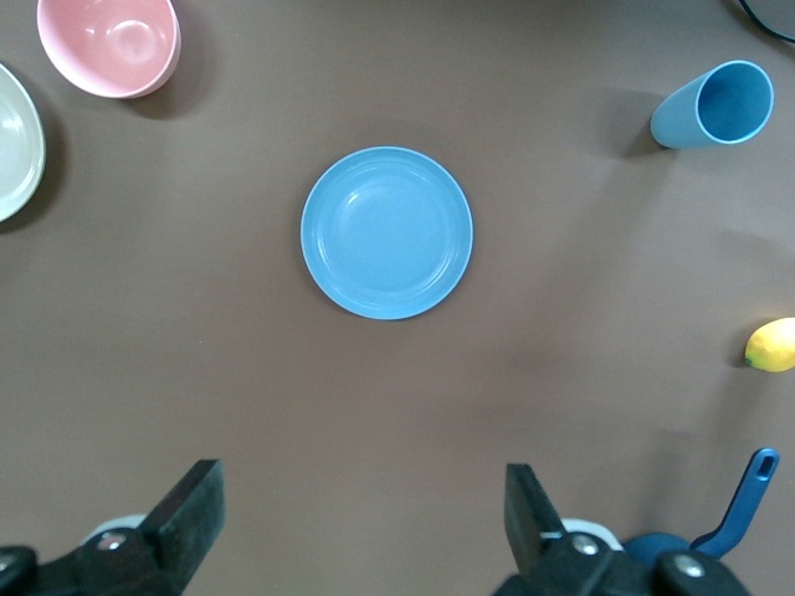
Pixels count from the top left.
Operator: Estimate the straight-line distance from the gripper tips to the blue plate at column 388, row 217.
Robot: ~43.7 cm.
